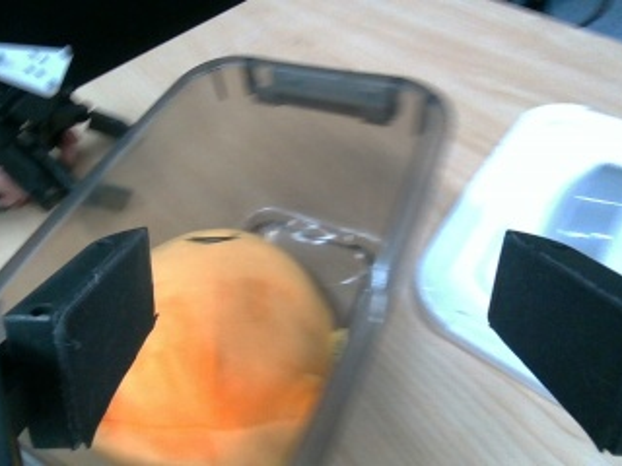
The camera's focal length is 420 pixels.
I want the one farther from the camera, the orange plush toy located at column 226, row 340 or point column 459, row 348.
point column 459, row 348
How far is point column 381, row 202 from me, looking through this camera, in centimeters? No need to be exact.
~35 cm
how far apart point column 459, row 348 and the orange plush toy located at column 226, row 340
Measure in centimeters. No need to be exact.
~17 cm
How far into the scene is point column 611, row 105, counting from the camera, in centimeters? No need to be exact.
~38 cm
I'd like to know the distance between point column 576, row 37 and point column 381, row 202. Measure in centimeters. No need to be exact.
~29 cm
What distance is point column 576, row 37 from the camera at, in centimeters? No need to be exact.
~44 cm
